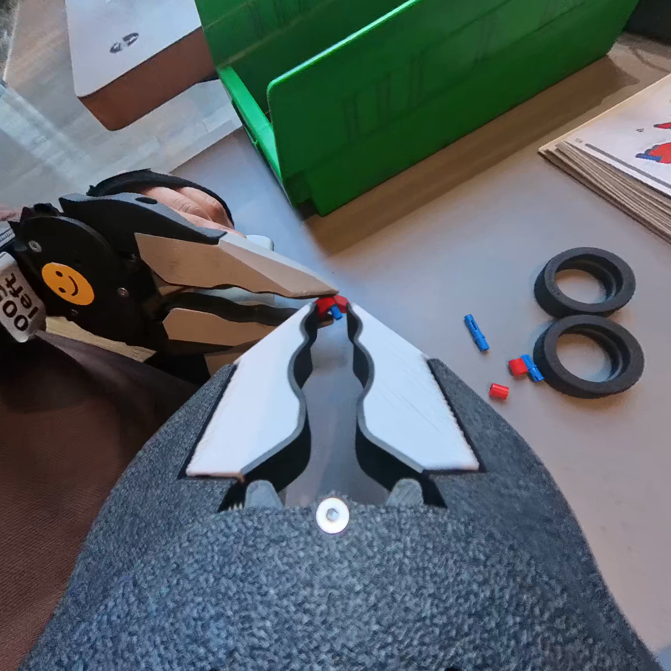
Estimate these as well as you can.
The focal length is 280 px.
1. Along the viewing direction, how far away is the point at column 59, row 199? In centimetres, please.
13
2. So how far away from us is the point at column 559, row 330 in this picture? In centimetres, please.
15
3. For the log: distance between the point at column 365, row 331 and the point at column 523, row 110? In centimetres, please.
26
